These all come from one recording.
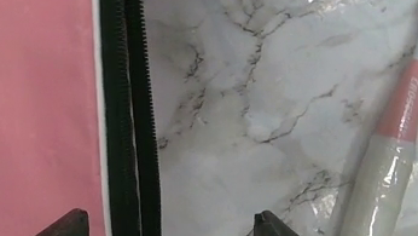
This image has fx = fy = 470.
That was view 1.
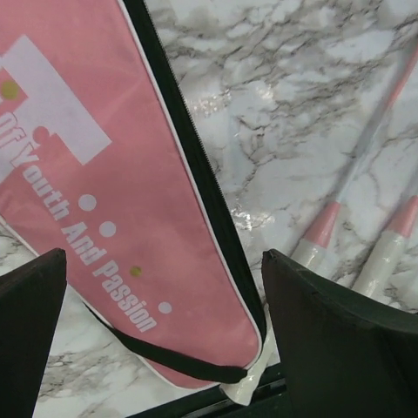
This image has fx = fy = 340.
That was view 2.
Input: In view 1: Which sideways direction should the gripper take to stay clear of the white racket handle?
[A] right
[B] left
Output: B
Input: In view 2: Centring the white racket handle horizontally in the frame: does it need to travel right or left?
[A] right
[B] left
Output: B
